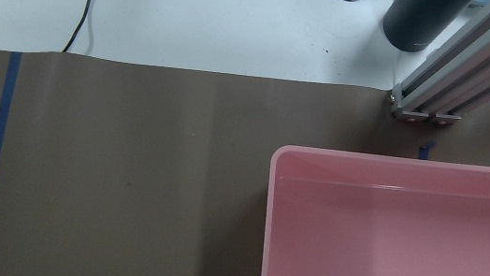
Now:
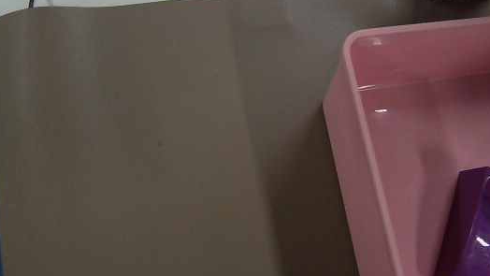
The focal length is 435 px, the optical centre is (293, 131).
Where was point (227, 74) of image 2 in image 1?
[201, 140]
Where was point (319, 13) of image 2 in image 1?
[293, 106]
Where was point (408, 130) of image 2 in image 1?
[340, 225]
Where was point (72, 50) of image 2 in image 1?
[84, 91]
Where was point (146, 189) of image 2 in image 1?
[107, 219]
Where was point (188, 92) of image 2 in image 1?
[165, 147]
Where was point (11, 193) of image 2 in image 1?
[4, 194]
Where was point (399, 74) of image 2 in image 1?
[341, 177]
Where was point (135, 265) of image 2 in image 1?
out of view
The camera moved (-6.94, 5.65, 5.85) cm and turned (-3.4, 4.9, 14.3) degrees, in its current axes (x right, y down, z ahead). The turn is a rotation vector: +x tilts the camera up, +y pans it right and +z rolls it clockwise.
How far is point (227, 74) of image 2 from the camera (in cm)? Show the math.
Same point in image 1: (201, 140)
Lens distortion: small
With the camera's turn undone = (201, 140) rotated by (3.4, -4.9, -14.3) degrees = (164, 142)
Disparity in y = 142 − 74 = 68 px
Pixels from centre = 142 − 131 = 11 px
Depth = (focal length × move down − pixels from centre × move ahead) / disparity = (435 × 5.65 − 11 × 5.85) / 68 = (2457.75 − 64.35) / 68 = 2393.4 / 68 = 35.2 cm
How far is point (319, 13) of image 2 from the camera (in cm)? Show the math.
Same point in image 1: (293, 106)
Lens distortion: small
With the camera's turn undone = (293, 106) rotated by (3.4, -4.9, -14.3) degrees = (247, 86)
Disparity in y = 86 − 13 = 73 px
Pixels from centre = 86 − 131 = -45 px
Depth = (focal length × move down − pixels from centre × move ahead) / disparity = (435 × 5.65 − (-45) × 5.85) / 73 = (2457.75 − (-263.25)) / 73 = 2721 / 73 = 37.3 cm
